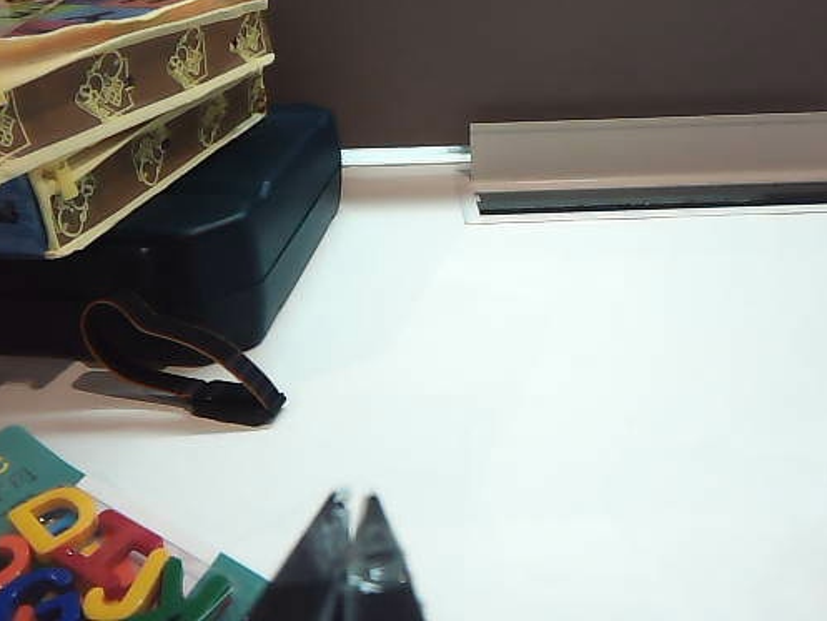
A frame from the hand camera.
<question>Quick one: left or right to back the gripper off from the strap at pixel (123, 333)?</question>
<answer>Right</answer>
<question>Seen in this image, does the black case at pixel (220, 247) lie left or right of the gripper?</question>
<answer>Left</answer>
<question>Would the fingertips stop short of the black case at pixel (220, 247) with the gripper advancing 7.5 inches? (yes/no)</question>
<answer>Yes</answer>
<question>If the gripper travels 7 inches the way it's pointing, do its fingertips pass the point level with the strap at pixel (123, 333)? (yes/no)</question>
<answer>No</answer>
